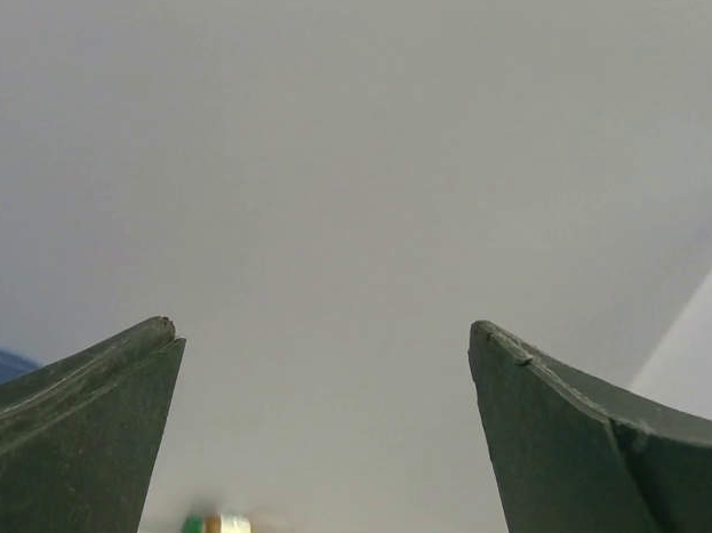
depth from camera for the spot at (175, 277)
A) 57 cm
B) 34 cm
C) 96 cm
A
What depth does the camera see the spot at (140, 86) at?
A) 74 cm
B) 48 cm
B
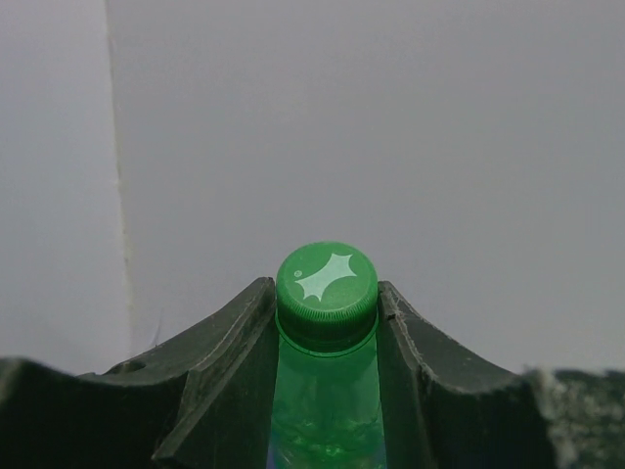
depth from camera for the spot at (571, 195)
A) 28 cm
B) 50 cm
A
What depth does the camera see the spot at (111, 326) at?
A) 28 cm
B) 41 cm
B
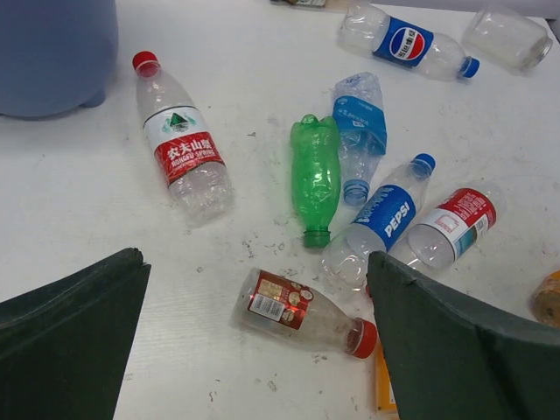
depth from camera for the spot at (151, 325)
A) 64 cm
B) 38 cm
B
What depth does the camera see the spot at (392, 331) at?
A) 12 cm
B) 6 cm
A
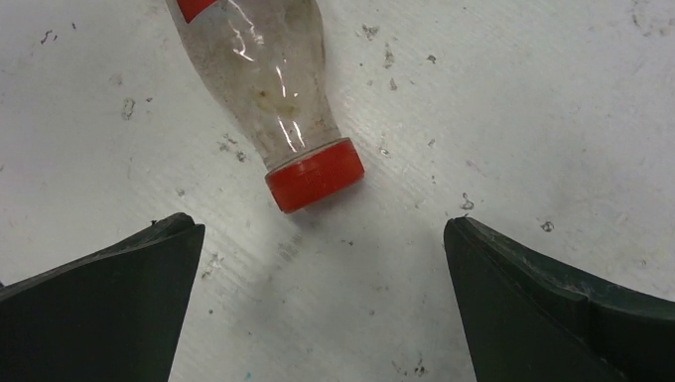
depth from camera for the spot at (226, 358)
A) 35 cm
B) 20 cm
B
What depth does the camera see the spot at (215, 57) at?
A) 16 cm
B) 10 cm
A
